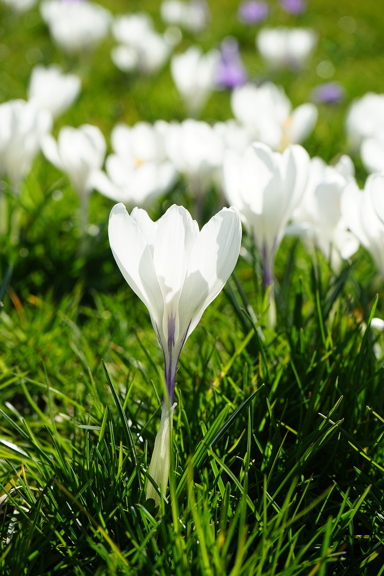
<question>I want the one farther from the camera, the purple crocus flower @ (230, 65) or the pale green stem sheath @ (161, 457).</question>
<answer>purple crocus flower</answer>
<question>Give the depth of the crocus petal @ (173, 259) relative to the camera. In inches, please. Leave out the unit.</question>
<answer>9.0</answer>
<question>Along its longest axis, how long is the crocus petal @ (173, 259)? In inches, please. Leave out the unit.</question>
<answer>1.6</answer>
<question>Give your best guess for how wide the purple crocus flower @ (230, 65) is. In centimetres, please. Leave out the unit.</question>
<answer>2.4</answer>
